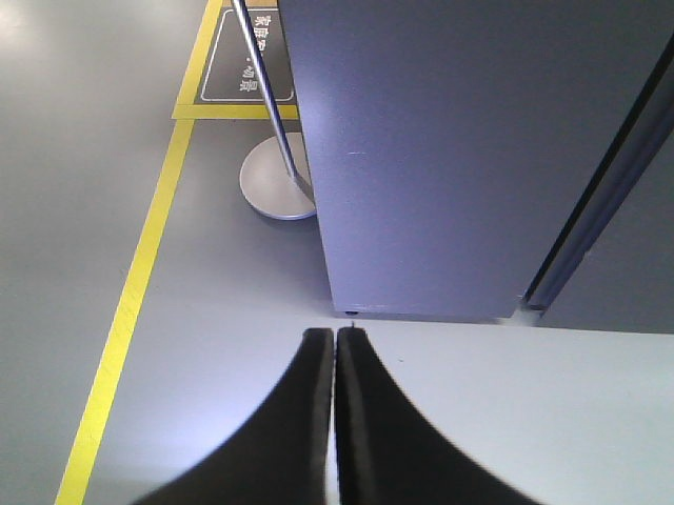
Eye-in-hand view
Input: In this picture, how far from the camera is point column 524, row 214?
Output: 75 cm from the camera.
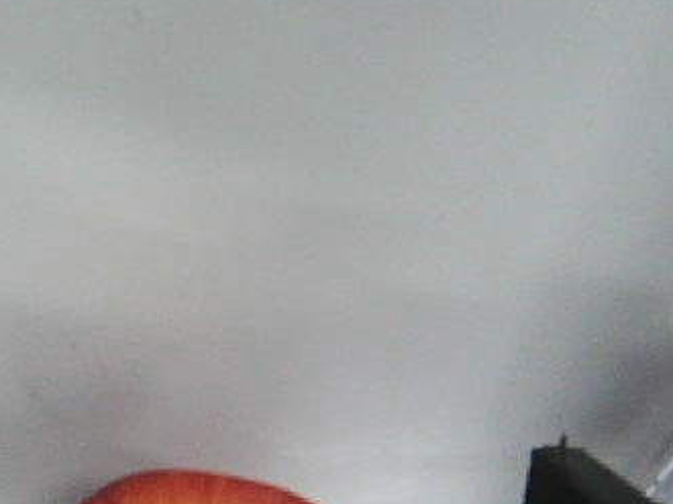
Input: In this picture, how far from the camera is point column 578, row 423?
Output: 24 cm from the camera.
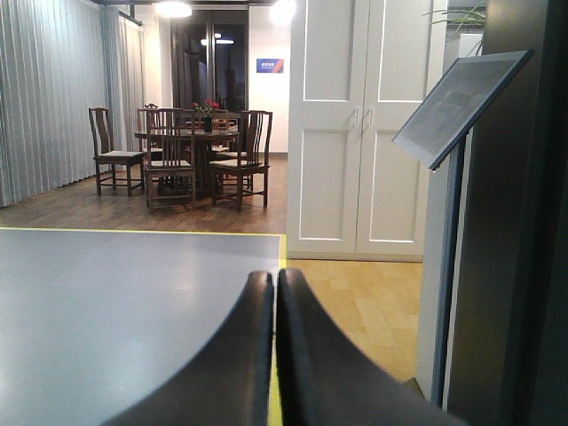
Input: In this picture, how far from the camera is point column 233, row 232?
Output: 357 cm from the camera.
